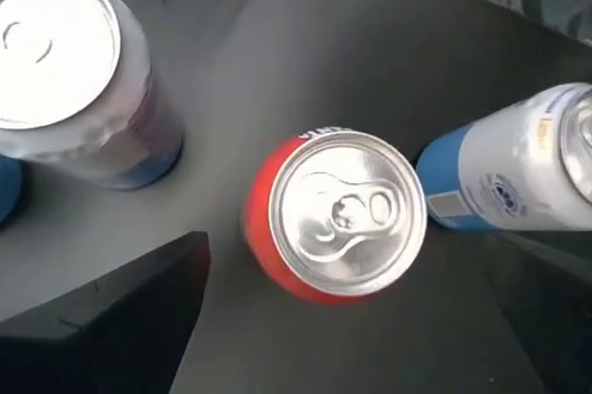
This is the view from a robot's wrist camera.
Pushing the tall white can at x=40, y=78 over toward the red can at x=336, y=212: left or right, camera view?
right
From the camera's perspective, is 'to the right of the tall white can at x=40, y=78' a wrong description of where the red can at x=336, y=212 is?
no
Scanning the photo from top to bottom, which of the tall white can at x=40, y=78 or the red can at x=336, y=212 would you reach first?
the tall white can
